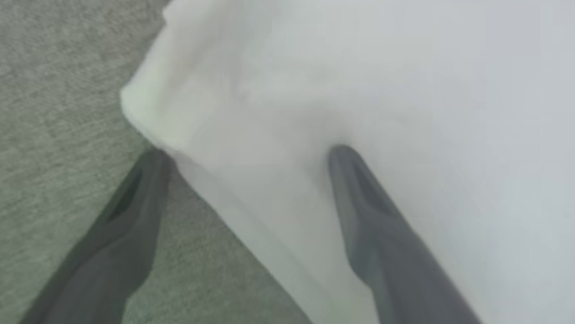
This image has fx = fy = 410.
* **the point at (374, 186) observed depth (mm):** 91
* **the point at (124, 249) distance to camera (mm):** 77
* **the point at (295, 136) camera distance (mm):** 104
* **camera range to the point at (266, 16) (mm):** 98
